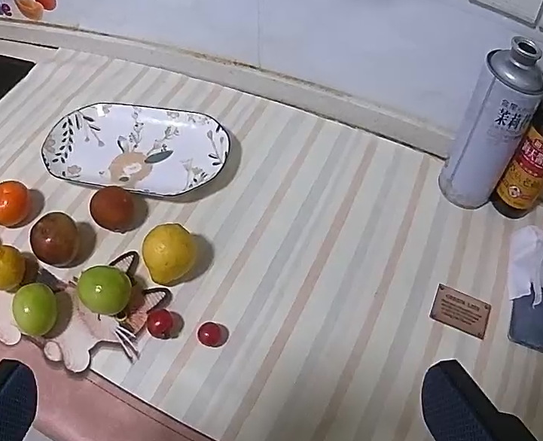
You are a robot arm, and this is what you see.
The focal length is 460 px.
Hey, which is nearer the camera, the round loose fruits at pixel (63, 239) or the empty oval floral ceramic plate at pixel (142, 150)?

round loose fruits

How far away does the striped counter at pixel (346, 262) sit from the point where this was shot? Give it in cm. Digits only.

55.2

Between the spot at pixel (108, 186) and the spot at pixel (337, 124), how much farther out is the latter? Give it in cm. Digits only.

10.0

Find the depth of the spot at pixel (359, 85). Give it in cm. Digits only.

63.7

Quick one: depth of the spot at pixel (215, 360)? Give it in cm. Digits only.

47.7

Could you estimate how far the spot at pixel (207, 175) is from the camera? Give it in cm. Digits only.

59.9

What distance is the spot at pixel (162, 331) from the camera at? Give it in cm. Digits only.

47.5

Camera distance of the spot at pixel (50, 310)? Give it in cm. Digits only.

46.6

